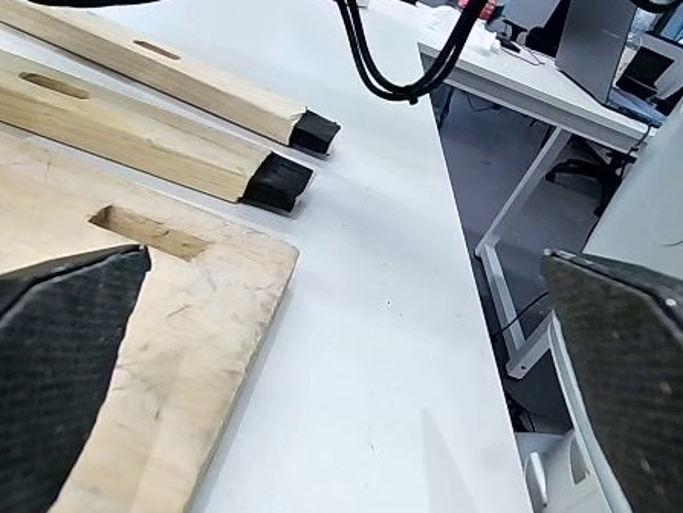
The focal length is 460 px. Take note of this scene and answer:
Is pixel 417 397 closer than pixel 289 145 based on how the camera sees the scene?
Yes

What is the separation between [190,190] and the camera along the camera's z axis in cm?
24.0

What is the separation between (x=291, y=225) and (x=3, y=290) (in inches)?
7.15

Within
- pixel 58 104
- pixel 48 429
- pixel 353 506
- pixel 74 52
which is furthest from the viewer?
pixel 74 52

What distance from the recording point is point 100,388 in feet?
0.297

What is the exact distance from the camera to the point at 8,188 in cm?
17.0

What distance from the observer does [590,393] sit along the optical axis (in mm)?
83

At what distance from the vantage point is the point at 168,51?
0.314 metres

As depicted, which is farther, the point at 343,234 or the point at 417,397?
the point at 343,234

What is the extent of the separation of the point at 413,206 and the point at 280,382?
184 millimetres

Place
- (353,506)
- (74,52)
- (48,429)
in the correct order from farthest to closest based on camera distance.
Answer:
1. (74,52)
2. (353,506)
3. (48,429)

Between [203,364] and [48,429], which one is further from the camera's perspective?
[203,364]

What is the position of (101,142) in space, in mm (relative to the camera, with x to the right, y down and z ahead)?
(-118, -56, 230)

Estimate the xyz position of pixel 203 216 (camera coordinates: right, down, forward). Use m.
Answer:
(-0.062, -0.018, 0.209)

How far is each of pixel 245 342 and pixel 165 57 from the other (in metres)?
0.239

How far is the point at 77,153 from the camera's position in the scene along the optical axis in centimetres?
23.1

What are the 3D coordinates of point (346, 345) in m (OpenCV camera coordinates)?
(0.002, 0.036, 0.190)

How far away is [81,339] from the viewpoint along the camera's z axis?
8.1 cm

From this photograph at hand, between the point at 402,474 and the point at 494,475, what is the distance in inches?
1.54

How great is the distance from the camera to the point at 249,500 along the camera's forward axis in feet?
0.435

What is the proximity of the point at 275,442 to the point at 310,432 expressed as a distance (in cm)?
1.3

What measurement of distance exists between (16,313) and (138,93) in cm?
27.5

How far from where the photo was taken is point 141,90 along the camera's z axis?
30.6 cm
